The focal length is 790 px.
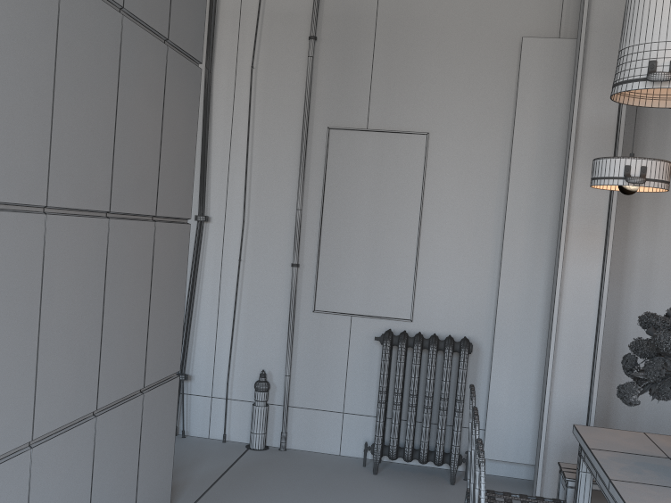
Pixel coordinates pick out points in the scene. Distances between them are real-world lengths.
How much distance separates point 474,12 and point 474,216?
141 cm

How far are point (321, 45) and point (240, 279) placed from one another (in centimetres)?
178

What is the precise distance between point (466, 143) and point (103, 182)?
3.09 metres

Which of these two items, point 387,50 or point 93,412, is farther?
point 387,50

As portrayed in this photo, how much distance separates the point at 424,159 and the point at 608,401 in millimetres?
2051

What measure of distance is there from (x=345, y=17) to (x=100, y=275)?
323 cm

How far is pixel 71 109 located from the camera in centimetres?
282

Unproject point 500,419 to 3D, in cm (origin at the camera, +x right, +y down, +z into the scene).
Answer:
(112, 114, 537)

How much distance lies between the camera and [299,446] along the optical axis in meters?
5.75

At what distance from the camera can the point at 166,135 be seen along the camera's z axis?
3756mm

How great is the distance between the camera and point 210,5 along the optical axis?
5.76 meters

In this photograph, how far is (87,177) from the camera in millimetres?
2986

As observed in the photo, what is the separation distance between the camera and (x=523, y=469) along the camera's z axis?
18.1 ft

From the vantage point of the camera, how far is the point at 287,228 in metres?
5.75

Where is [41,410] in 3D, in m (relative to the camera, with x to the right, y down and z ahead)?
(-1.04, 0.57, 2.77)

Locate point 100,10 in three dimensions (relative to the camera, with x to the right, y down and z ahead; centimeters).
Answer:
(-89, -91, 298)

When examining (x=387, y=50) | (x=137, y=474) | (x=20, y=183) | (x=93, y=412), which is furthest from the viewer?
(x=387, y=50)

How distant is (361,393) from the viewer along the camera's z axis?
5682 mm

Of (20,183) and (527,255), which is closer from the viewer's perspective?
(20,183)

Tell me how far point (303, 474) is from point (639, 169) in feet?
9.77

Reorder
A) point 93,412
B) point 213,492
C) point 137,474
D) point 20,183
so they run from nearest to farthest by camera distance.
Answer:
point 20,183
point 93,412
point 137,474
point 213,492

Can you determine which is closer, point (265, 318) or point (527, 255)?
point (527, 255)

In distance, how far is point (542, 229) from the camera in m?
5.32
